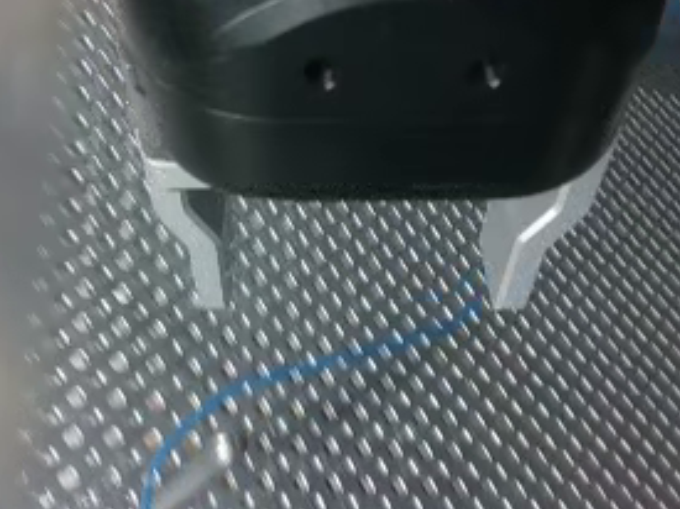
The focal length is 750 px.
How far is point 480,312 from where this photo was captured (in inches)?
20.13

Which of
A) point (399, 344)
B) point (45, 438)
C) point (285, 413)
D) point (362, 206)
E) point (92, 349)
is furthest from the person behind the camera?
point (362, 206)

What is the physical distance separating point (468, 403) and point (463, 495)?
5.7cm

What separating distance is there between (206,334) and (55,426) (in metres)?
0.095

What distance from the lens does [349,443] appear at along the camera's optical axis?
1.413 feet

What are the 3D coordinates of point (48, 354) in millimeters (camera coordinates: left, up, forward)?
(152, -52, 386)

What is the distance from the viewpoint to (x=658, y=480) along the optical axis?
50.7 centimetres

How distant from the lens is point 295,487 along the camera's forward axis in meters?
0.407

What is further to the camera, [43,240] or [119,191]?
[119,191]

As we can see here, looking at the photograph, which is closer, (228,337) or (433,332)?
(228,337)

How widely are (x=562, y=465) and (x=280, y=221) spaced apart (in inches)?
9.32

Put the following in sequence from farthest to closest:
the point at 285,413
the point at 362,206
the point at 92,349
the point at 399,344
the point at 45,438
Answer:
the point at 362,206 > the point at 399,344 > the point at 285,413 > the point at 92,349 > the point at 45,438

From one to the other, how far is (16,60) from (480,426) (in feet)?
1.195

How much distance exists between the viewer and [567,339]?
0.531 meters

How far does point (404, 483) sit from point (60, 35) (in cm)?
34.8

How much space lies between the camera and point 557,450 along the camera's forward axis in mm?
486

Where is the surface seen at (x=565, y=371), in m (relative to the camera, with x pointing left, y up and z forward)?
(-0.152, -0.080, 0.518)

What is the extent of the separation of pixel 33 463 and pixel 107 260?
117 millimetres

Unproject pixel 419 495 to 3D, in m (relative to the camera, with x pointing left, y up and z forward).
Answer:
(-0.045, -0.139, 0.433)

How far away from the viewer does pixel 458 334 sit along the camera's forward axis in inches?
19.54

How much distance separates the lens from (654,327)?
570mm

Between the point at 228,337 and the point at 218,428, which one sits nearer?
the point at 218,428

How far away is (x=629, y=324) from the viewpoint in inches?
22.09
